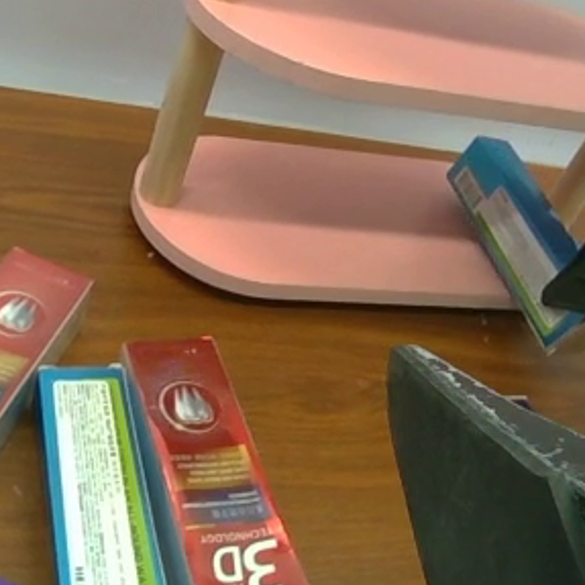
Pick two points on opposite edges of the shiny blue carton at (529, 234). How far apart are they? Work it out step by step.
True span ~ 6.1 cm
Edges: (489, 259), (557, 218)
Span in the image = sqrt((557 - 489)**2 + (259 - 218)**2) = 79 px
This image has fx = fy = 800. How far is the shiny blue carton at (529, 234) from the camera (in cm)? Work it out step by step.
Distance from the camera = focal length * true span / span in the image = 800 * 6.1 / 79 = 61.8 cm
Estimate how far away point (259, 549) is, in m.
0.382
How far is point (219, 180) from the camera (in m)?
0.634
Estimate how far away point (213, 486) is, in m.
0.402
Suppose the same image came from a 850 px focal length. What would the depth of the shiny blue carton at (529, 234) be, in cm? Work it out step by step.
Distance from the camera = focal length * true span / span in the image = 850 * 6.1 / 79 = 65.6 cm
